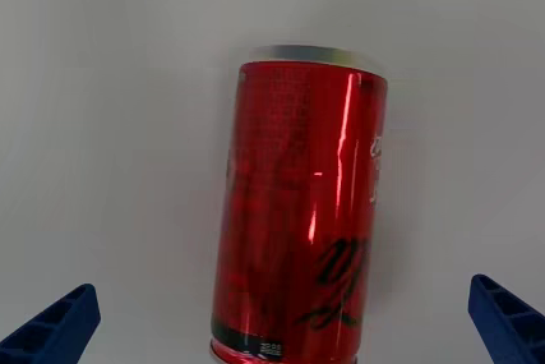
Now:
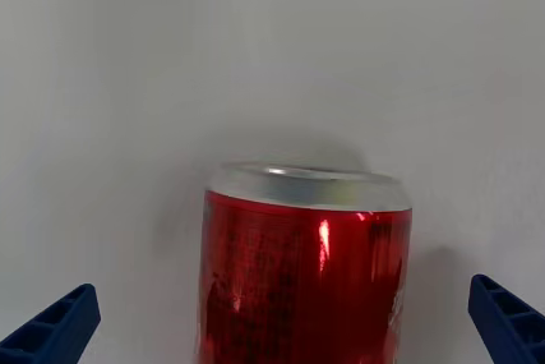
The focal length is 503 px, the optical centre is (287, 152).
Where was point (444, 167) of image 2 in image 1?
[412, 76]
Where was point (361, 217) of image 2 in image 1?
[354, 73]
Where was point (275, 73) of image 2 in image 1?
[286, 2]
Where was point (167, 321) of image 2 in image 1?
[198, 190]
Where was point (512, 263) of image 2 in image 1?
[462, 149]
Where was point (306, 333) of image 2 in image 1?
[315, 150]
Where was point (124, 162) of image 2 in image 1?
[169, 66]
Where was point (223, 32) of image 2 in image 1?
out of view
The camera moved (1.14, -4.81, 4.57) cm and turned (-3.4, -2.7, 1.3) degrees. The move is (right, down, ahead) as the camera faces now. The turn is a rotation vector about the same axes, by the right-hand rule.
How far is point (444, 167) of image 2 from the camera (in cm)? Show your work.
Match in image 1: (412, 76)
Lens distortion: small
With the camera's turn undone = (412, 76) rotated by (3.4, 2.7, -1.3) degrees = (437, 41)
Parallax in y = 41 - 167 = -126 px
Pixels from centre = 41 - 152 = -111 px
Depth = (focal length · move down - pixels from centre · move ahead) / parallax = (503 · (-4.81) - (-111) · 4.57) / (-126) = (-2419.43 - (-507.27)) / (-126) = -1912.16 / (-126) = 15.2 cm
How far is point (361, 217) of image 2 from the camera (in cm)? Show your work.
Match in image 1: (354, 73)
Lens distortion: small
With the camera's turn undone = (354, 73) rotated by (3.4, 2.7, -1.3) degrees = (377, 40)
Parallax in y = 40 - 217 = -177 px
Pixels from centre = 40 - 152 = -112 px
Depth = (focal length · move down - pixels from centre · move ahead) / parallax = (503 · (-4.81) - (-112) · 4.57) / (-177) = (-2419.43 - (-511.84)) / (-177) = -1907.59 / (-177) = 10.8 cm
